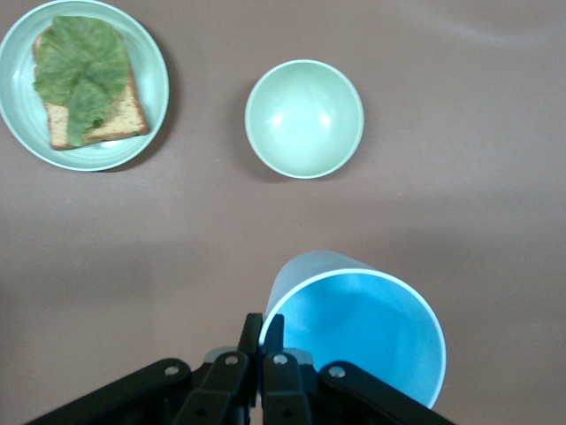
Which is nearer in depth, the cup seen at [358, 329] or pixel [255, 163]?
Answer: cup seen at [358, 329]
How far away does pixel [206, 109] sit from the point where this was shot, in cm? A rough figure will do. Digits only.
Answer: 44
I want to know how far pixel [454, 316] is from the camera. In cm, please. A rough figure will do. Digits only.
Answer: 49
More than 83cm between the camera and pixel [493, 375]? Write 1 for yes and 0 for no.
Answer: 0
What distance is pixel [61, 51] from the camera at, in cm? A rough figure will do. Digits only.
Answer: 40
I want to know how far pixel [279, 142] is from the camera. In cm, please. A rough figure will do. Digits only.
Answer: 44
